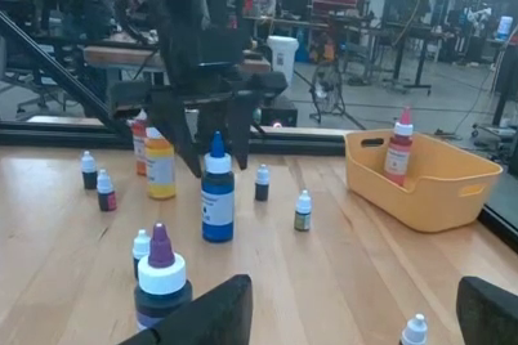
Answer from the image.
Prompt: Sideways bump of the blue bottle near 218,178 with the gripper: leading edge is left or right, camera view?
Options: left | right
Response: left

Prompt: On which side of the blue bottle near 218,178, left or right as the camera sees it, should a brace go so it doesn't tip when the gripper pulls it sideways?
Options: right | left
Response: right

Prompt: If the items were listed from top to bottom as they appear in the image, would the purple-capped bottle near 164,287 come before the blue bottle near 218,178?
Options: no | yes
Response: no

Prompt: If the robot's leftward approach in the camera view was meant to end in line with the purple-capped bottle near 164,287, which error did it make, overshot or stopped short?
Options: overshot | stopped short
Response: stopped short

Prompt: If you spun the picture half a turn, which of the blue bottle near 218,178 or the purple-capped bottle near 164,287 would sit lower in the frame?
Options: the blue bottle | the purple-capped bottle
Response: the blue bottle

